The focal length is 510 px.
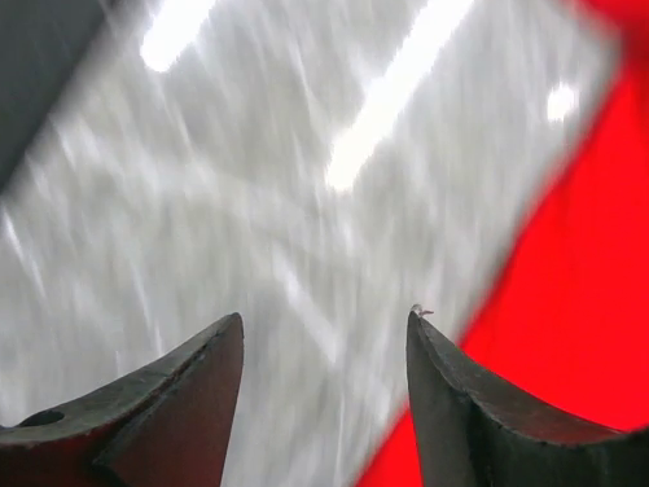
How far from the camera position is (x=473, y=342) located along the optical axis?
25.8 cm

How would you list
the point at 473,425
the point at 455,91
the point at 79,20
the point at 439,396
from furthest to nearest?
1. the point at 455,91
2. the point at 79,20
3. the point at 439,396
4. the point at 473,425

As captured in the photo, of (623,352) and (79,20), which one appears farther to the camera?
(623,352)

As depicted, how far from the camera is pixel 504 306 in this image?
26.0cm

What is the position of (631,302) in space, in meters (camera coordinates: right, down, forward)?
(0.170, 0.033, 0.275)

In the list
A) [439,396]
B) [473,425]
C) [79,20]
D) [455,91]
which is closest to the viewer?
[473,425]

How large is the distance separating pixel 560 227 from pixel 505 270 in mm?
37

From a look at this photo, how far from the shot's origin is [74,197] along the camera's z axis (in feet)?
0.702

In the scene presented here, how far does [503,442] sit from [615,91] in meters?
0.258

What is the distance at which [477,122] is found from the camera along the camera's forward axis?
0.807 ft

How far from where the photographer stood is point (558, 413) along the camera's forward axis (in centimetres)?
7.7

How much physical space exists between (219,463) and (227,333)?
3.1cm

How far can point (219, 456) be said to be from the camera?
0.121 metres

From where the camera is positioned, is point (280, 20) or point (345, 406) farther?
point (345, 406)

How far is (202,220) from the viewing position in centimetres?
22.5

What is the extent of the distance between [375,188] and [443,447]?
0.530 feet

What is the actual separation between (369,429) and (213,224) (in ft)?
0.418

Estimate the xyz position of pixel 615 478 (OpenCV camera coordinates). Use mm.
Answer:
(24, 19, 39)

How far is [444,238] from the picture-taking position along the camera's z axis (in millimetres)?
249

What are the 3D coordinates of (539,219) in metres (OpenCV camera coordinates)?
(0.110, -0.012, 0.258)

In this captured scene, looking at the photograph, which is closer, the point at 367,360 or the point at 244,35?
the point at 244,35

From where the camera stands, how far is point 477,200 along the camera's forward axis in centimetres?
25.1

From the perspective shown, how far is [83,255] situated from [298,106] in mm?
112
